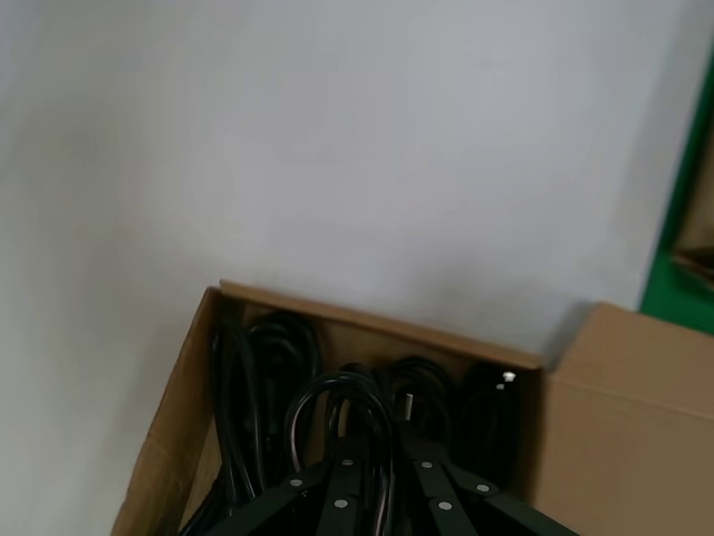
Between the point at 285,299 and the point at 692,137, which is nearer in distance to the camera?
the point at 285,299

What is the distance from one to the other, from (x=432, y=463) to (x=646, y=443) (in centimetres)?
20.2

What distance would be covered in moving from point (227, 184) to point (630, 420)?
29.5 centimetres

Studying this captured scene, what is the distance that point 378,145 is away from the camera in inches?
12.09

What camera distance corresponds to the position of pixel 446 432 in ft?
0.79

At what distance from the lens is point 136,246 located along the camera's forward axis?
0.31 meters

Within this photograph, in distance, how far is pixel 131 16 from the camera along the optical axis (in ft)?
1.08

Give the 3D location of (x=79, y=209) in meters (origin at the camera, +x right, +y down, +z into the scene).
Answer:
(-0.202, -0.044, 0.313)

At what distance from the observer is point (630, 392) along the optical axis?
9.78 inches

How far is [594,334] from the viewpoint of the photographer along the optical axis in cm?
24.7

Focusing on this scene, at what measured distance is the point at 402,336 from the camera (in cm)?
25.7

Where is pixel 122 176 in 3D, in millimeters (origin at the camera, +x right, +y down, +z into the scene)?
(-172, -68, 315)

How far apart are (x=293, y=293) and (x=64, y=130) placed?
21.4 cm

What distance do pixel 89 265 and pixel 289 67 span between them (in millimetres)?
201

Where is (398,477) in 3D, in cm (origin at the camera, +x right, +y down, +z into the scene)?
(1.2, 6.5, 13.7)

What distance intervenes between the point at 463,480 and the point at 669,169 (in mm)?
293

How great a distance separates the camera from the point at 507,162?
0.30 metres

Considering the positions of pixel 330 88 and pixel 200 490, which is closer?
pixel 200 490

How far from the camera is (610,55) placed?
0.31 m

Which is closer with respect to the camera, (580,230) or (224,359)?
(224,359)

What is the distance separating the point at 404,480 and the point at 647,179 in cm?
28.1
